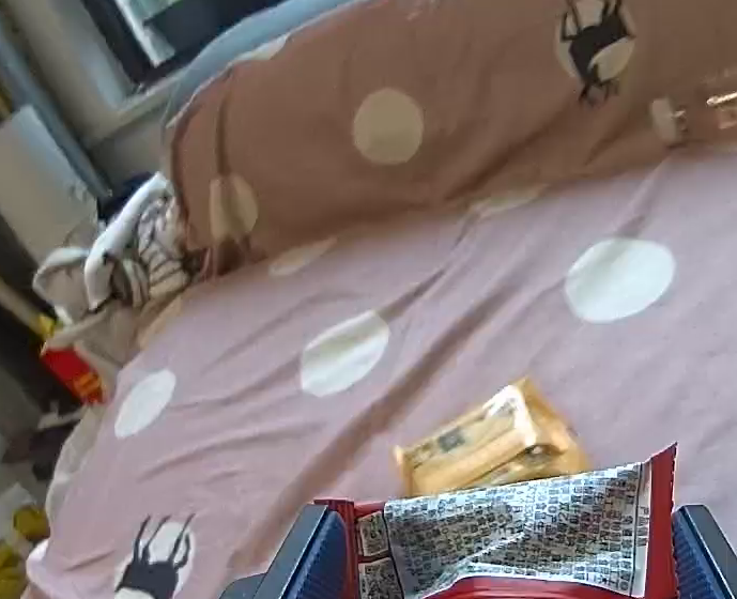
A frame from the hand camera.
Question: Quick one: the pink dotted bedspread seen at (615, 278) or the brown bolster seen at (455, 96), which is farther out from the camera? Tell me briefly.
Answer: That would be the brown bolster.

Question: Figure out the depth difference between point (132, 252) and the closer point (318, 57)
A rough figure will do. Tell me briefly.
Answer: Just about 0.12 meters.

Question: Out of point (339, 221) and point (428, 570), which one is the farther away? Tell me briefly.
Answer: My answer is point (339, 221).

